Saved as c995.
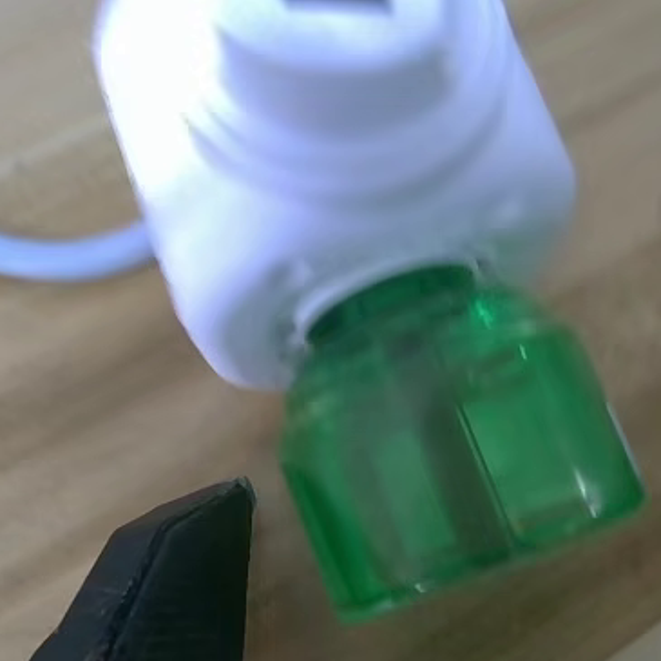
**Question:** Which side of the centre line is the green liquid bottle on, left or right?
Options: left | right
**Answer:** right

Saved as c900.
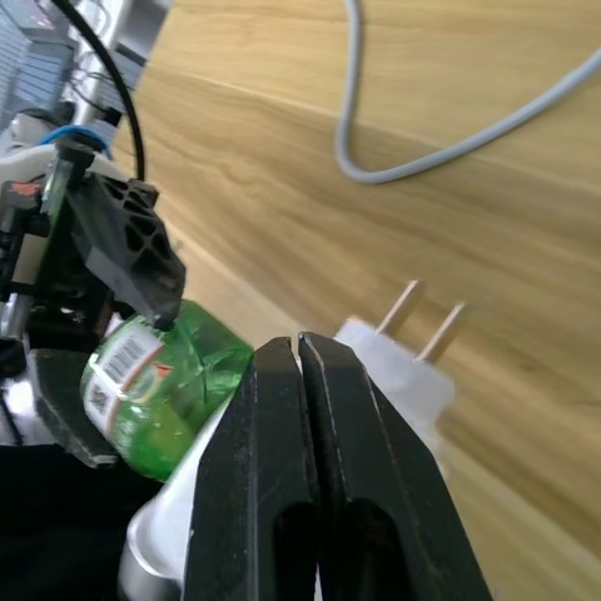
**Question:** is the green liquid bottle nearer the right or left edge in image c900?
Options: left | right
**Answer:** left

